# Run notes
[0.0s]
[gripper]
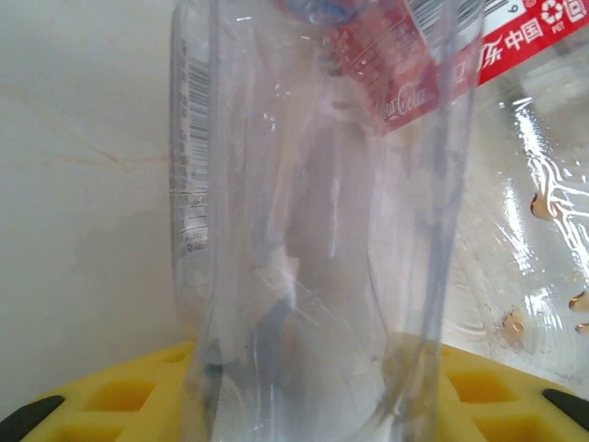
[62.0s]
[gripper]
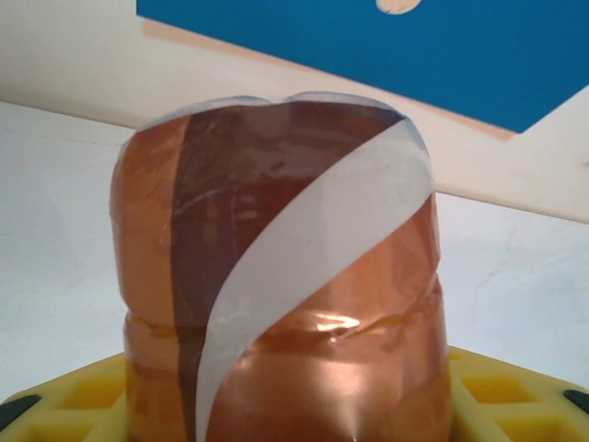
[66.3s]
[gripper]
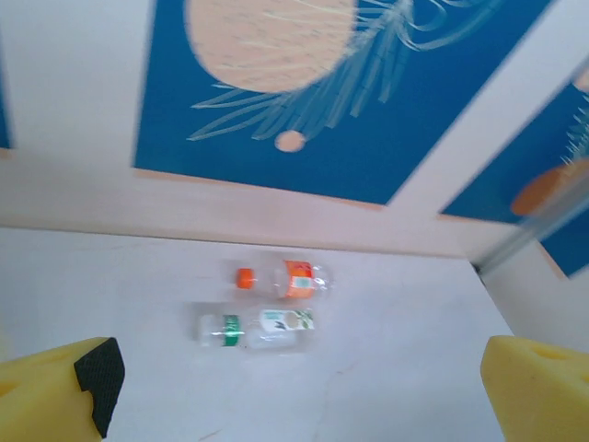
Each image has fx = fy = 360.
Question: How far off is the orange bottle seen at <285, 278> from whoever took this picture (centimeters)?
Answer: around 54.7 centimeters

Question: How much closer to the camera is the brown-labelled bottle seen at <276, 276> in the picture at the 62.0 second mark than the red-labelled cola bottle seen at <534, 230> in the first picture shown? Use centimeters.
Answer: 10.0 centimeters

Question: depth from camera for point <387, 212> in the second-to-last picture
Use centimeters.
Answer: around 6.2 centimeters

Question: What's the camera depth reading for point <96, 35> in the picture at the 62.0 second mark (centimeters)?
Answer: around 30.0 centimeters

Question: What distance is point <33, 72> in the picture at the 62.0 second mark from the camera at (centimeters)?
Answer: around 33.0 centimeters

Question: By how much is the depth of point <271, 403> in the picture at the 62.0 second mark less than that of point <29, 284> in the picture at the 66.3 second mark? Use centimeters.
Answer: 38.9 centimeters

